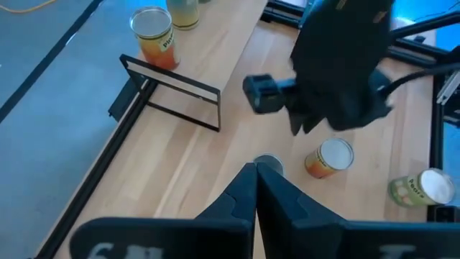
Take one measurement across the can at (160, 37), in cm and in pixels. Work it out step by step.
Physical size ~ 5.8 cm
Edges: (138, 42), (173, 35)
Size in the image = sqrt((173 - 138)**2 + (42 - 35)**2) = 36 px
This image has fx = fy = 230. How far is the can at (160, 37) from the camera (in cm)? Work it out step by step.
Depth = focal length * physical size / size in the image = 230 * 5.8 / 36 = 37.1 cm
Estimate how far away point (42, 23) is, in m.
1.76
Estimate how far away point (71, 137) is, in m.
1.42
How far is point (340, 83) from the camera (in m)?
0.23
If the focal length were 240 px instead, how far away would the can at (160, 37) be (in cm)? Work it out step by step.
Depth = focal length * physical size / size in the image = 240 * 5.8 / 36 = 38.7 cm
